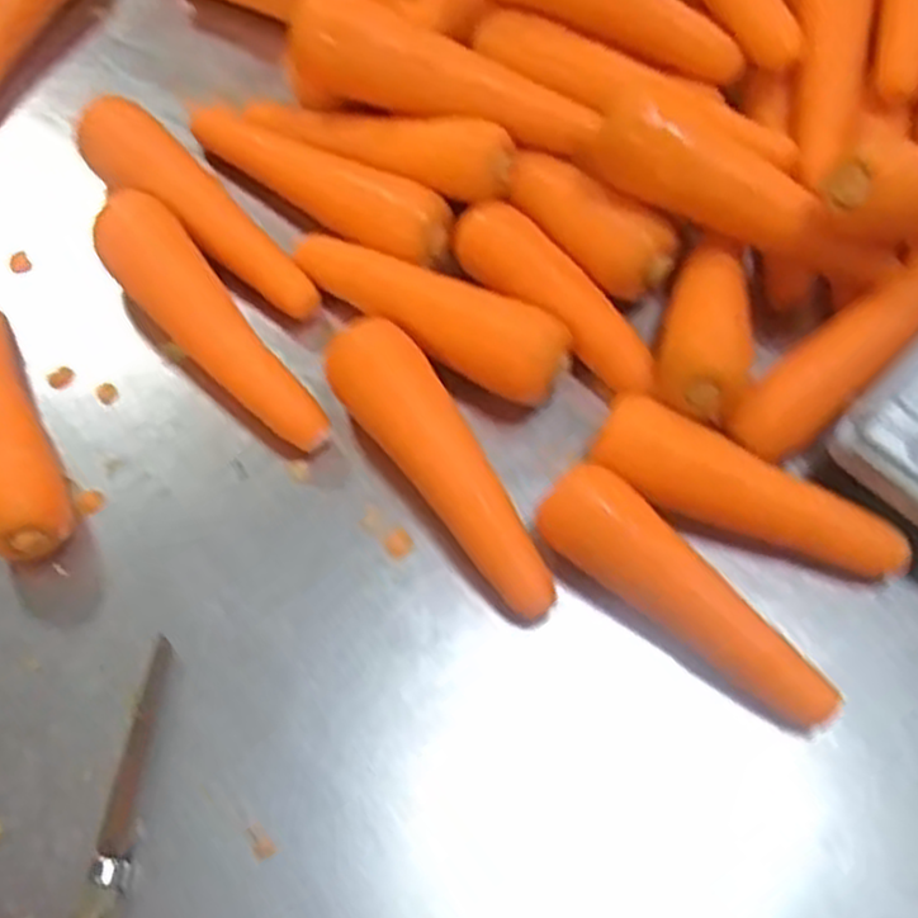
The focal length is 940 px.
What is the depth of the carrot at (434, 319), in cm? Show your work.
Opposite edges: (295, 252), (567, 368)
Real size ≈ 16.6 cm
Apparent size = √((567 − 295)² + (368 − 252)²) = 296 px
Distance = focal length × real size ÷ apparent size = 940 × 16.6 ÷ 296 = 52.7 cm
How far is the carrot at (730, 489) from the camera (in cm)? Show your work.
Opposite edges: (604, 423), (901, 575)
Real size ≈ 17.4 cm
Apparent size = √((901 − 604)² + (575 − 423)²) = 334 px
Distance = focal length × real size ÷ apparent size = 940 × 17.4 ÷ 334 = 49.0 cm
